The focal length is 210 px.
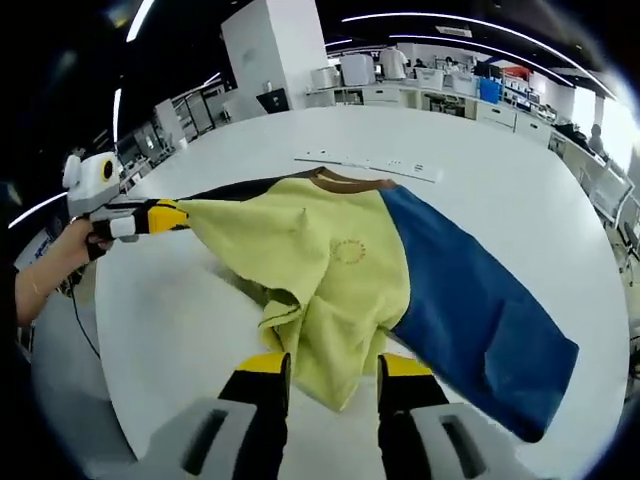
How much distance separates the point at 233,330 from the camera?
17.3 centimetres

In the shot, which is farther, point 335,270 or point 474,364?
point 335,270

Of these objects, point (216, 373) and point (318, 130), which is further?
point (318, 130)

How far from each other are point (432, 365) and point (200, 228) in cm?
26.0

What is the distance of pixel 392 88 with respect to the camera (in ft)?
4.968

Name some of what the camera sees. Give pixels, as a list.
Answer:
- garment (330,260)

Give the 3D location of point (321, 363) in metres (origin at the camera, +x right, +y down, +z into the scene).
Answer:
(-0.006, 0.077, 0.137)

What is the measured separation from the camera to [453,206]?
0.779 feet

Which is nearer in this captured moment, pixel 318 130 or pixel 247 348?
pixel 247 348

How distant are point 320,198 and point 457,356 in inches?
9.69

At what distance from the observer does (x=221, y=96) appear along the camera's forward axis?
387.0 cm

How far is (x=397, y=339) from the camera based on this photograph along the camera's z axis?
0.150 m

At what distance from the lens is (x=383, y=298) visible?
0.166 m

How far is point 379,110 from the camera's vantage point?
2.116 feet

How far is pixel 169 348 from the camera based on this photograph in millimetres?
165

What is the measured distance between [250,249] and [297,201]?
11.6cm

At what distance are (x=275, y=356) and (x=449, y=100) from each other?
435.0 cm

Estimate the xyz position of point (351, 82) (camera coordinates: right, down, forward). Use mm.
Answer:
(225, -1832, 1660)
